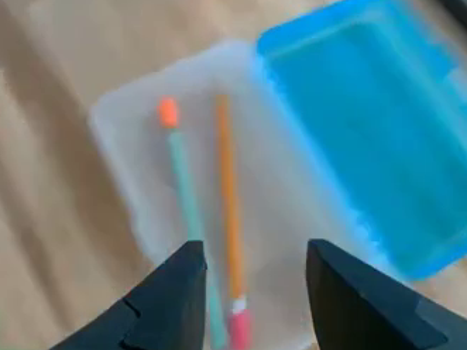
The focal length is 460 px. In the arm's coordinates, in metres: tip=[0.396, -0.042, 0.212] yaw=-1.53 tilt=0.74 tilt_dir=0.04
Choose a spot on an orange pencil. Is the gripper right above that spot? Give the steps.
Orange pencil: pixel (240, 321)
Where the gripper would land: (232, 329)
Offset right in the image ≈ 0.005 m
Offset up in the image ≈ 0.006 m
Image right, in the arm's axes = (cos(yaw), sin(yaw)) = (cos(-1.53), sin(-1.53)) = (0.041, -0.999)
Image up, in the arm's axes = (-sin(yaw), cos(yaw)) = (0.999, 0.041)
Move = offset right · image right + offset up · image up = 0.005 · (0.041, -0.999) + 0.006 · (0.999, 0.041) = (0.006, -0.005) m
New position = tip + move = (0.396, -0.042) + (0.006, -0.005) = (0.402, -0.047) m
Length of the move = √(0.006² + (-0.005)²) = 0.008 m
Lined up (within 0.02 m)? 0.008 < 0.02, so yes
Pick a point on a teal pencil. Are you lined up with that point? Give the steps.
Teal pencil: pixel (168, 109)
Where the gripper would land: (232, 329)
Offset right in the image ≈ -0.049 m
Offset up in the image ≈ 0.164 m
Image right, in the arm's axes = (cos(yaw), sin(yaw)) = (cos(-1.53), sin(-1.53)) = (0.041, -0.999)
Image up, in the arm's axes = (-sin(yaw), cos(yaw)) = (0.999, 0.041)
Move = offset right · image right + offset up · image up = -0.049 · (0.041, -0.999) + 0.164 · (0.999, 0.041) = (0.162, 0.056) m
New position = tip + move = (0.396, -0.042) + (0.162, 0.056) = (0.558, 0.014) m
Length of the move = √(0.162² + 0.056²) = 0.171 m
Lined up (within 0.02 m)? 0.171 ≥ 0.02, so no
